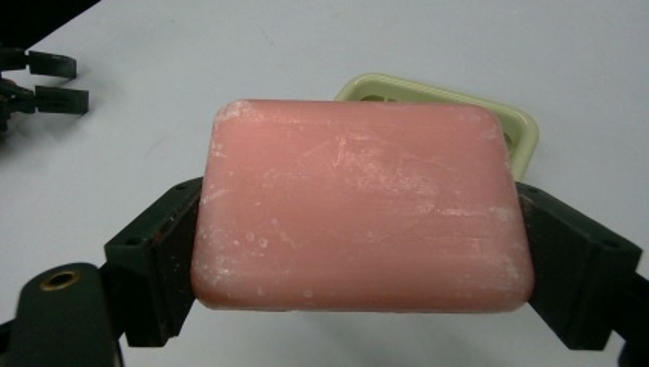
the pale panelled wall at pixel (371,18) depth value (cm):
Not in the image.
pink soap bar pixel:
(360,208)
